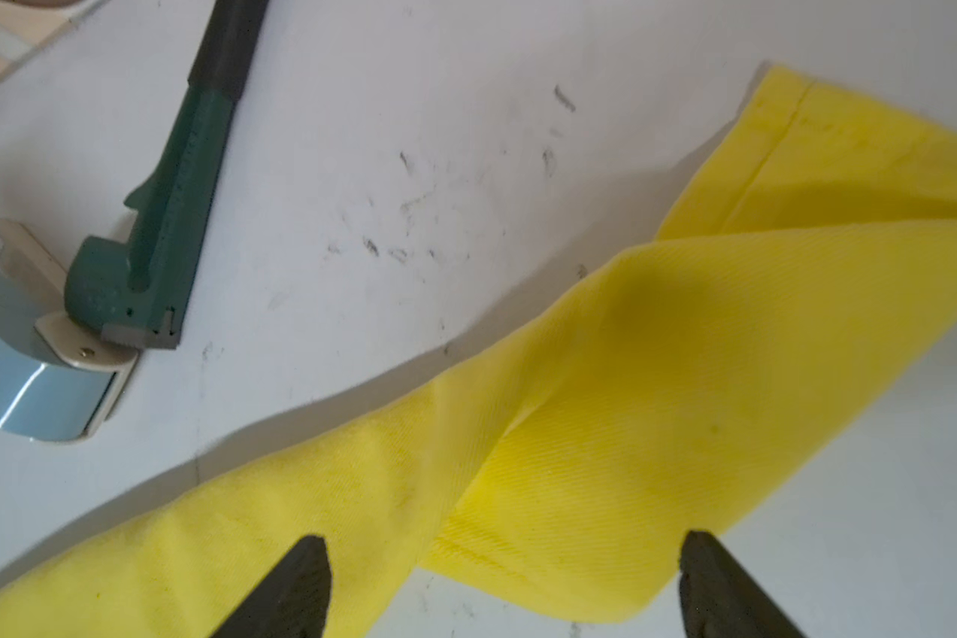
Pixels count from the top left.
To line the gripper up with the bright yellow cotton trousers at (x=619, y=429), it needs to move 0.040 m right.
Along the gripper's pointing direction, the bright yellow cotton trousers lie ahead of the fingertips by 0.066 m.
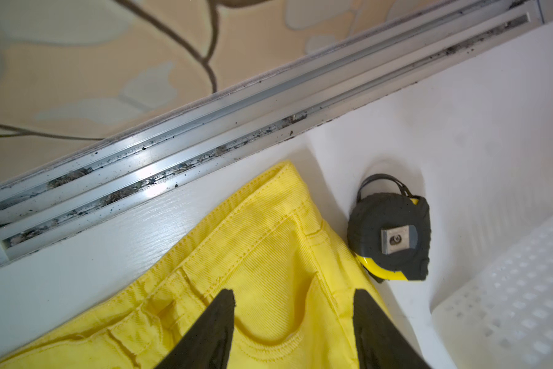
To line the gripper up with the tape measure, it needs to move 0.079 m right.
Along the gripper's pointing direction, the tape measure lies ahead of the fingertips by 0.077 m.
